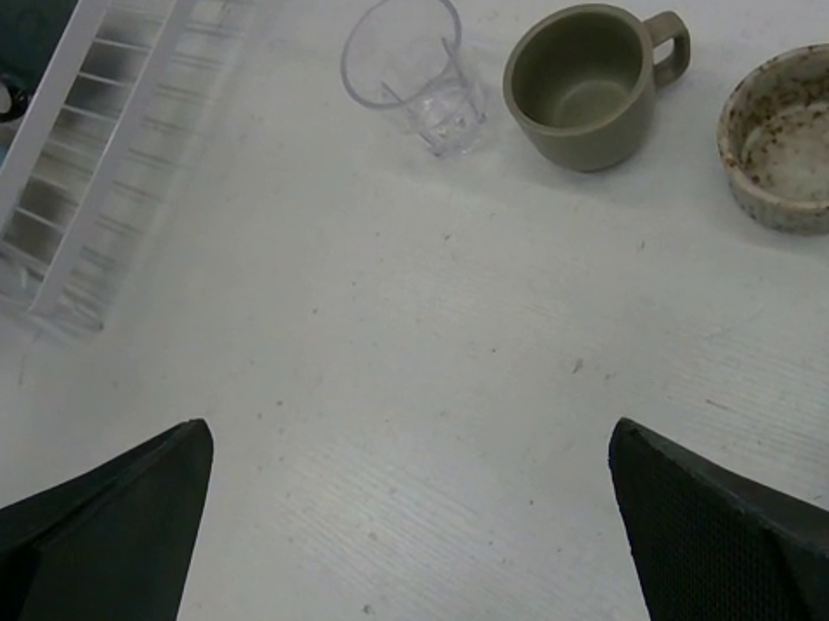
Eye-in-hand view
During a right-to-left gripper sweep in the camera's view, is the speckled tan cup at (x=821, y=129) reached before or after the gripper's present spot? before
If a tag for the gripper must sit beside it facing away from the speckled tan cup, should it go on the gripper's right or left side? left
